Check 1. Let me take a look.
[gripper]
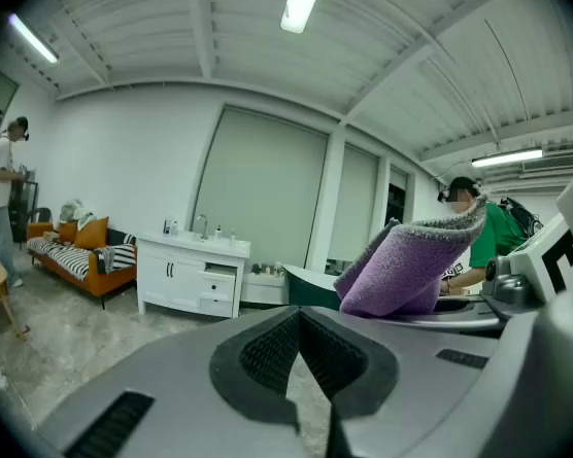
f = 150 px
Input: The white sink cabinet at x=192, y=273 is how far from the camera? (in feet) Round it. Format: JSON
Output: {"result_ft": 4}
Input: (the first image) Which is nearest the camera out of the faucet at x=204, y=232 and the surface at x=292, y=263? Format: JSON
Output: {"result": "faucet at x=204, y=232"}
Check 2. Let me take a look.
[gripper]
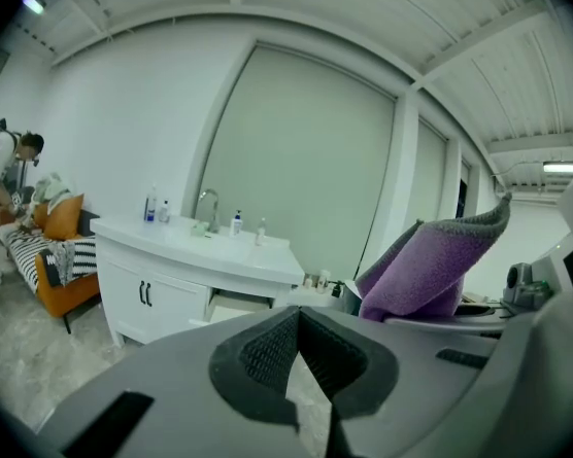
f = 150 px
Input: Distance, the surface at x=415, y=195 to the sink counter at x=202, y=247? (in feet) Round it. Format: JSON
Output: {"result_ft": 6}
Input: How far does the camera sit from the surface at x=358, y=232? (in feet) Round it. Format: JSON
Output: {"result_ft": 4}
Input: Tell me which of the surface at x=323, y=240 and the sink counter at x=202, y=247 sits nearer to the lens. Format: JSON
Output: {"result": "sink counter at x=202, y=247"}
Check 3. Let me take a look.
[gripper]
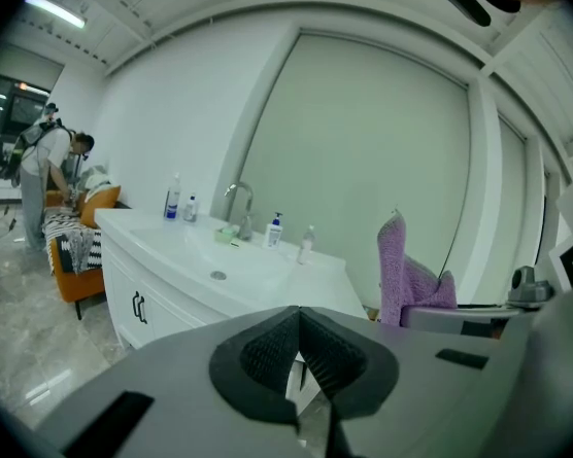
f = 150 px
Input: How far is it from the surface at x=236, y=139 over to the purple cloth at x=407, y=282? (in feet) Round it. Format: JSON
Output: {"result_ft": 3}
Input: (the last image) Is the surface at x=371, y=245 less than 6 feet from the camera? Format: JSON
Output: {"result": true}
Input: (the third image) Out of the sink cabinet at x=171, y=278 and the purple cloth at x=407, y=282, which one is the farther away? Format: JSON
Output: {"result": "sink cabinet"}
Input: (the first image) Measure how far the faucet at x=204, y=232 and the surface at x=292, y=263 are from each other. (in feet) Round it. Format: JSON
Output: {"result_ft": 4}
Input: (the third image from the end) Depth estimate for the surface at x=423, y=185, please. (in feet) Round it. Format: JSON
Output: {"result_ft": 8}
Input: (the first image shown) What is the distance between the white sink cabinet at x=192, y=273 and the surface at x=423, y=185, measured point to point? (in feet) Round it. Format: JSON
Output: {"result_ft": 13}
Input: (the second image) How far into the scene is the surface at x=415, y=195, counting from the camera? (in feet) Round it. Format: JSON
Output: {"result_ft": 4}
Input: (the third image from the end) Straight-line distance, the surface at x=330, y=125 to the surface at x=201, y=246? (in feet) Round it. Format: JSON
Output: {"result_ft": 7}
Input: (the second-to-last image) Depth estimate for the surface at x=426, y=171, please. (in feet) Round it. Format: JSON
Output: {"result_ft": 4}
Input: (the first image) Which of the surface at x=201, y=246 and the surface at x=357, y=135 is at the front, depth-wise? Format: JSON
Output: {"result": "surface at x=201, y=246"}
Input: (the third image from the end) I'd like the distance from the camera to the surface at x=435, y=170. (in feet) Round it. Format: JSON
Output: {"result_ft": 7}
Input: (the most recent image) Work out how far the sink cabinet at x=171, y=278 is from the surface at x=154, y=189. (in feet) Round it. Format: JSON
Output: {"result_ft": 3}
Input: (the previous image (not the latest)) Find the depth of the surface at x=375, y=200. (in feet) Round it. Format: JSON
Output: {"result_ft": 4}
